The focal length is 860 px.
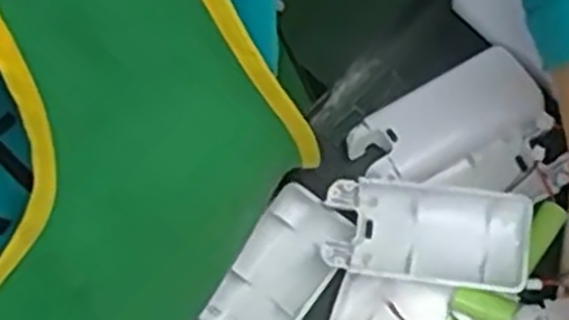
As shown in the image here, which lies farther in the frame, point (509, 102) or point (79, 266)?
point (509, 102)

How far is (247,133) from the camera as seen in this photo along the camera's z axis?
317 mm

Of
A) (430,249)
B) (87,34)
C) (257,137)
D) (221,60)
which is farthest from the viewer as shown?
(430,249)

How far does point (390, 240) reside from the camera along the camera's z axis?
412mm

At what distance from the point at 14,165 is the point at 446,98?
8.61 inches

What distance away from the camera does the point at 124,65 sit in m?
0.277

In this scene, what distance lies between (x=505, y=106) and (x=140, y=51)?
0.689 ft

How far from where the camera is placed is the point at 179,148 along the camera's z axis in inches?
12.13

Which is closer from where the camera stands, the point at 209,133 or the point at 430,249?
the point at 209,133

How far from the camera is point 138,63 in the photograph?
0.278 m

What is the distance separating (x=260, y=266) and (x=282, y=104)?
0.140 metres

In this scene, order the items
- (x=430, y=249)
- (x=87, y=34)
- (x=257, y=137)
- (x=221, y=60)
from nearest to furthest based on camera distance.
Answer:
(x=87, y=34) → (x=221, y=60) → (x=257, y=137) → (x=430, y=249)

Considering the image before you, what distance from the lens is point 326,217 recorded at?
0.426 meters

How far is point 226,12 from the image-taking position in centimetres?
27.1

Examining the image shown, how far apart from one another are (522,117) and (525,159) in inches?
0.90

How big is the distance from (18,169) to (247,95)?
0.080m

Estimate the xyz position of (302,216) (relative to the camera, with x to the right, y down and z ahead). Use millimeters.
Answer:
(9, 28, 428)

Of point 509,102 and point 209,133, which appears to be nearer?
point 209,133

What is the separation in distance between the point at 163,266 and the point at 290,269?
0.362 ft

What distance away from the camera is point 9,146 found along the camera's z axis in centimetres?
28.6

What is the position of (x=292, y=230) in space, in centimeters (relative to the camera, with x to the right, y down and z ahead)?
(0.4, 3.5, 43.1)

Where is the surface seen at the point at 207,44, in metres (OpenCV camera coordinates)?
(-0.025, -0.037, 0.284)

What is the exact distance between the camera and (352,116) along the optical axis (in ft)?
1.468
